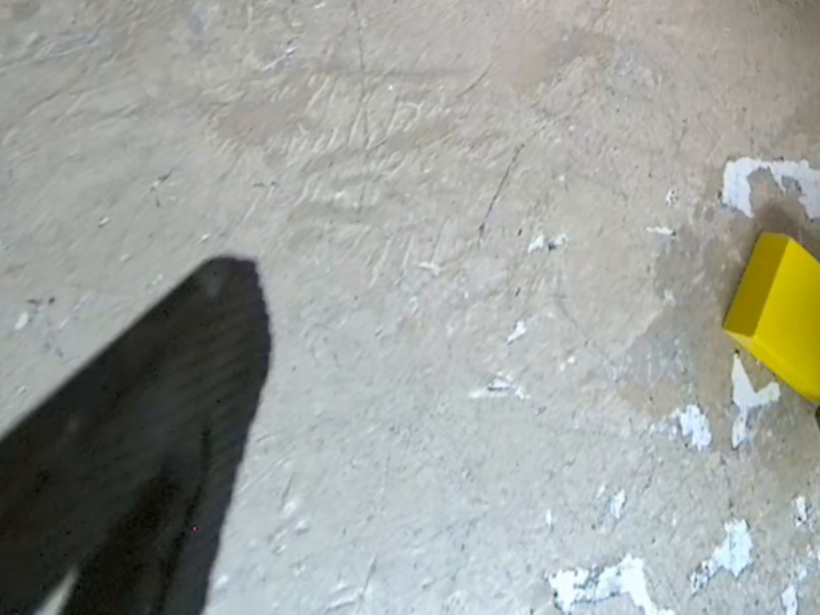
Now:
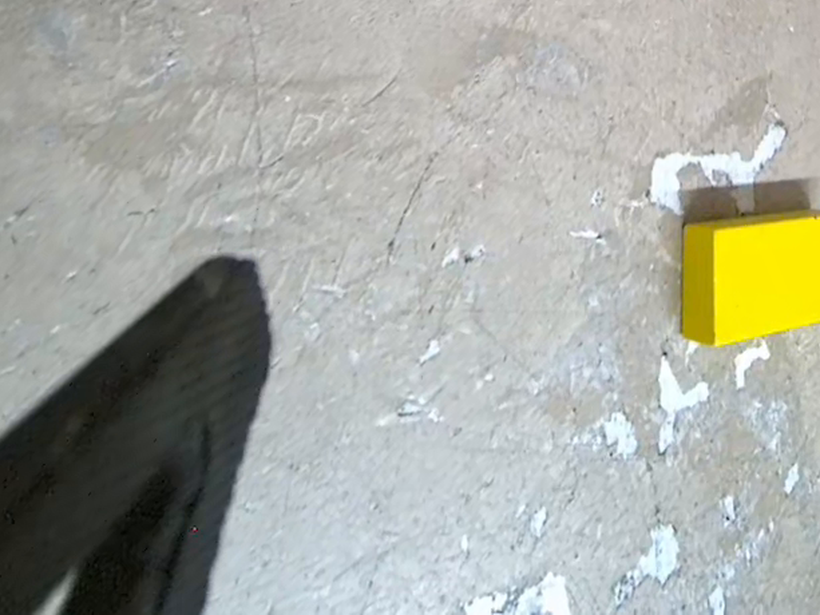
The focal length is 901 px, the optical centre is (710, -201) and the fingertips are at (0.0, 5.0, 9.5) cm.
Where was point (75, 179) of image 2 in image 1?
[209, 151]
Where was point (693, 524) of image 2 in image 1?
[766, 521]
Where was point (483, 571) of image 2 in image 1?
[566, 547]
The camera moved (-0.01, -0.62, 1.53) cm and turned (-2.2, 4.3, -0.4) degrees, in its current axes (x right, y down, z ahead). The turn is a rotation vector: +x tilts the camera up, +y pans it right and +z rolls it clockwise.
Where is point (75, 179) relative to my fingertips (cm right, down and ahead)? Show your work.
Same point in image 1: (209, 151)
Lens distortion: small
Without the rotation = (209, 151) rotated by (2.2, -4.3, 0.4) degrees = (122, 123)
Shift in y = 123 - 179 = -56 px
Pixels from centre = 123 - (-201) = 324 px
Depth = (focal length * move down - pixels from centre * move ahead) / shift = (901 * (-0.62) - 324 * 1.53) / (-56) = (-558.62 - 495.72) / (-56) = -1054.34 / (-56) = 18.8 cm
Right of the camera: about -13.3 cm
Down from the camera: about 7.5 cm
From the fingertips = (right, down, depth) - fingertips = (-13.3, 7.5, 18.8) - (0.0, 5.0, 9.5) = (-13.3, 2.5, 9.3) cm
If I closed now, would that point be between the fingertips? no
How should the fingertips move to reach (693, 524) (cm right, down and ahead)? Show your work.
Same point in image 1: (766, 521)
Lens distortion: small
Without the rotation = (766, 521) rotated by (2.2, -4.3, 0.4) degrees = (693, 465)
Shift in y = 465 - 524 = -59 px
Pixels from centre = 465 - (-201) = 666 px
Depth = (focal length * move down - pixels from centre * move ahead) / shift = (901 * (-0.62) - 666 * 1.53) / (-59) = (-558.62 - 1018.98) / (-59) = -1577.6 / (-59) = 26.7 cm
Right of the camera: about -0.5 cm
Down from the camera: about 20.2 cm
From the fingertips = (right, down, depth) - fingertips = (-0.5, 20.2, 26.7) - (0.0, 5.0, 9.5) = (-0.5, 15.2, 17.2) cm
If I closed now, would that point be between the fingertips? no
